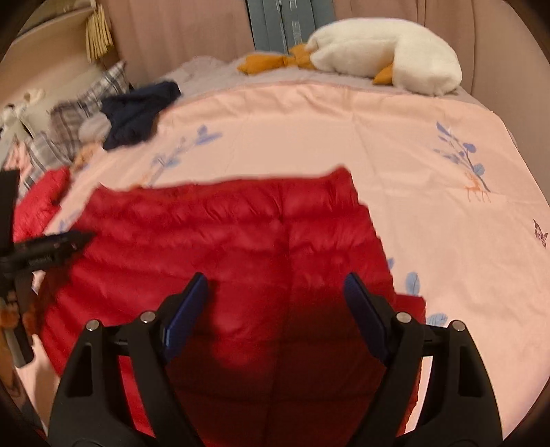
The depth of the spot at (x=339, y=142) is 0.34 metres.
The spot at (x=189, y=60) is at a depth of 0.96 metres.
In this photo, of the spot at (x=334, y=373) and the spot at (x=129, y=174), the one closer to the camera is the spot at (x=334, y=373).
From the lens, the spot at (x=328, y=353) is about 0.09 metres away.
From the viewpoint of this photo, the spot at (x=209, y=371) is 0.09 metres away.
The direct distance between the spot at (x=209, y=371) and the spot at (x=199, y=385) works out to 0.01 metres.
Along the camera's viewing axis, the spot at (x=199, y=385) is 0.08 metres out.
